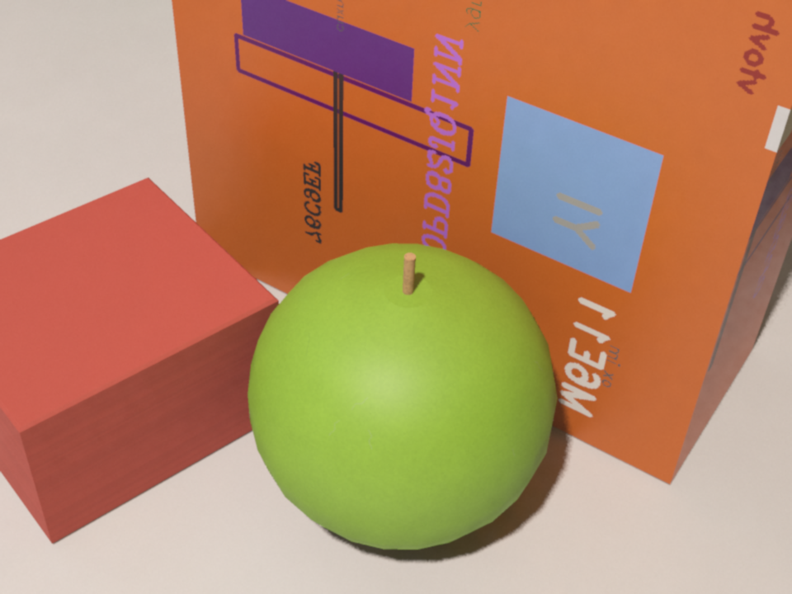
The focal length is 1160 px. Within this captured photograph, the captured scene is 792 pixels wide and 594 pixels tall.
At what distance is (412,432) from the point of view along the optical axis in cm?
24.2

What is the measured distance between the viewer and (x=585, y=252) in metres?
0.273

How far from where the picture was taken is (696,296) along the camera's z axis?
262 mm

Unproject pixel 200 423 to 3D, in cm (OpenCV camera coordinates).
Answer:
(-5.0, 3.2, 29.5)

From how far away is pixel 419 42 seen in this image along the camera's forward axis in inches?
10.43

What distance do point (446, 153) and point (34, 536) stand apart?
5.45 inches

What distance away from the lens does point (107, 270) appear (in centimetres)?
29.2

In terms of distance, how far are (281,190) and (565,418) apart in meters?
0.100

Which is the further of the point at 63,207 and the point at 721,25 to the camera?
the point at 63,207

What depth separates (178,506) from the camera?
0.963 ft

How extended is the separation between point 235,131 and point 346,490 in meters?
0.118

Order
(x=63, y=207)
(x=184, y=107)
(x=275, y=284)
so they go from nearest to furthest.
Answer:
(x=184, y=107), (x=275, y=284), (x=63, y=207)

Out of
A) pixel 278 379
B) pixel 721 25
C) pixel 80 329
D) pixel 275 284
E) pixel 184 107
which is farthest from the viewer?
pixel 275 284

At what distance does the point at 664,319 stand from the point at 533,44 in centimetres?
7.2

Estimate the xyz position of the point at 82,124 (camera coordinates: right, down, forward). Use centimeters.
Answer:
(-11.2, -6.1, 41.2)

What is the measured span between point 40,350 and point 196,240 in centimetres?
5.1

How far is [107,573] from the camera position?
0.913 ft

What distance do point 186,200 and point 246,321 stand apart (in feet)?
0.365

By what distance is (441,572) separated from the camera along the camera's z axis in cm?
28.2

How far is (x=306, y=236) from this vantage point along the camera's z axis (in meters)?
0.329

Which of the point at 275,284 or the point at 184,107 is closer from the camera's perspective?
the point at 184,107

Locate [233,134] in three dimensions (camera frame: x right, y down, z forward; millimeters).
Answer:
(-45, -45, 321)
